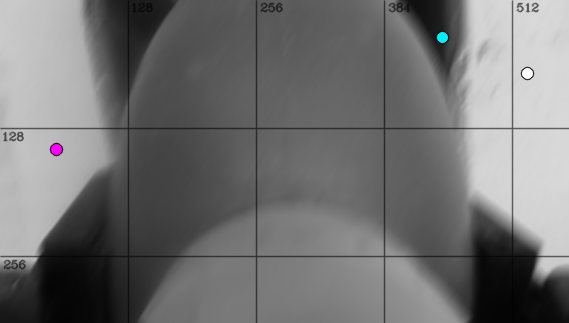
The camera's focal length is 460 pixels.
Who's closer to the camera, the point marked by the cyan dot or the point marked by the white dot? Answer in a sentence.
Measured from the camera, the closer of the point marked by the cyan dot and the point marked by the white dot is the point marked by the cyan dot.

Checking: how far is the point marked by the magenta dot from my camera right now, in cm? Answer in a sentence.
The camera's distance to the point marked by the magenta dot comes out to 29.4 cm.

